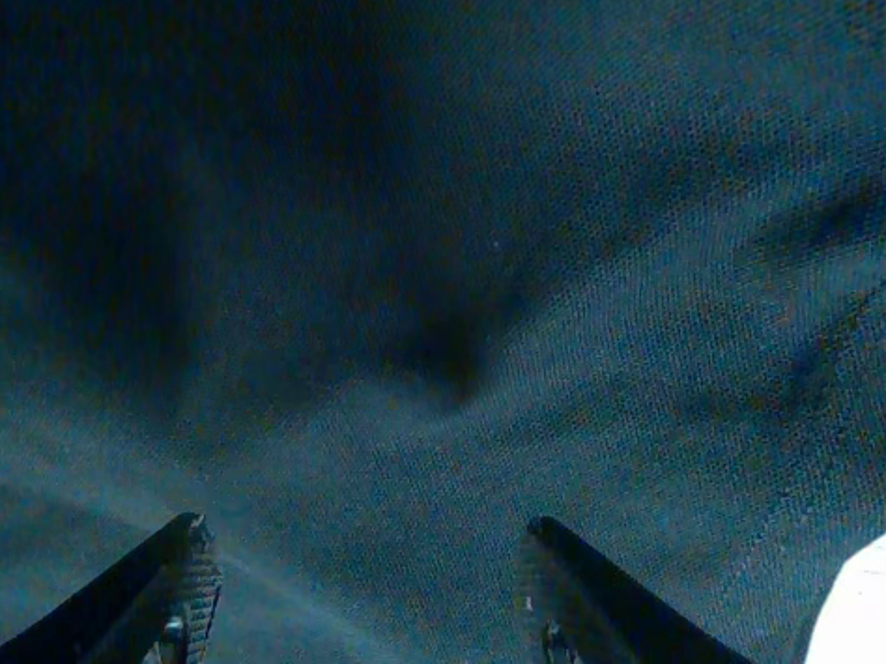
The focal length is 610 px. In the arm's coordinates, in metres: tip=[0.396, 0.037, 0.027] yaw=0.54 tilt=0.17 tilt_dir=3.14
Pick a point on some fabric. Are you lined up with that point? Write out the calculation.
Fabric: at (367, 272)
Spot straight below the gripper: (390, 435)
Offset right in the image ≈ -0.004 m
Offset up in the image ≈ 0.035 m
Image right, in the arm's axes = (cos(yaw), sin(yaw)) = (cos(0.54), sin(0.54)) = (0.858, 0.514)
Image up, in the arm's axes = (-sin(yaw), cos(yaw)) = (-0.514, 0.858)
Move = offset right · image right + offset up · image up = -0.004 · (0.858, 0.514) + 0.035 · (-0.514, 0.858) = (-0.021, 0.028) m
Target = tip + move = (0.396, 0.037) + (-0.021, 0.028) = (0.375, 0.065) m
Distance to move = √((-0.021)² + 0.028²) = 0.035 m
Lined up (within 0.02 m)? 0.035 ≥ 0.02, so no
